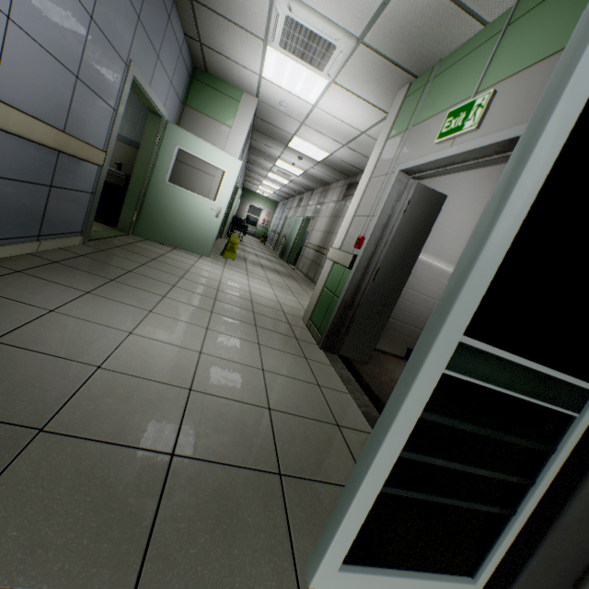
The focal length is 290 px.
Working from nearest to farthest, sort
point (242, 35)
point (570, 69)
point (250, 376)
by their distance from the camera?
point (570, 69) < point (250, 376) < point (242, 35)

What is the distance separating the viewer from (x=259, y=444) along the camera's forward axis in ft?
5.03

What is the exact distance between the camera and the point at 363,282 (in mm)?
3250

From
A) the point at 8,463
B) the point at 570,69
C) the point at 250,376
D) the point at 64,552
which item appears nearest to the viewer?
the point at 570,69

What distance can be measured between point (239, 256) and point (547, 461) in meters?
8.15

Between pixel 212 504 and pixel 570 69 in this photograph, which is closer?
pixel 570 69

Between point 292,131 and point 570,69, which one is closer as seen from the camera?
point 570,69

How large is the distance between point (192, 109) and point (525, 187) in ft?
21.1

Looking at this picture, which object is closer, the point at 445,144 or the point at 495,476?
the point at 495,476

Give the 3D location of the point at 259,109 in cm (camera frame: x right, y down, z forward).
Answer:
(-74, -394, 629)

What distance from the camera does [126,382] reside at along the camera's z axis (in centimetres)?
158

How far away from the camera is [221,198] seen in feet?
19.2

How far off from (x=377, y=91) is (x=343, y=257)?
2389 mm

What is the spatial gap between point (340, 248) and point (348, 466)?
9.10 ft

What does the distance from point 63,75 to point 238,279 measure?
11.3 ft

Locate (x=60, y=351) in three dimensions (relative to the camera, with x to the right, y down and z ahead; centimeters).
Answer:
(-128, 31, 161)

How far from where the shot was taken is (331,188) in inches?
394

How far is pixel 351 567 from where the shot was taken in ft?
3.33

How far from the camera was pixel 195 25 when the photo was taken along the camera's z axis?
421cm

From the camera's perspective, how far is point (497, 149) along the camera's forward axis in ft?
6.45

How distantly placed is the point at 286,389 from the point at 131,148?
5.72 metres

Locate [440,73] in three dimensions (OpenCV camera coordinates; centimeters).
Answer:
(147, -223, 297)

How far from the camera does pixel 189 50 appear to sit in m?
4.97
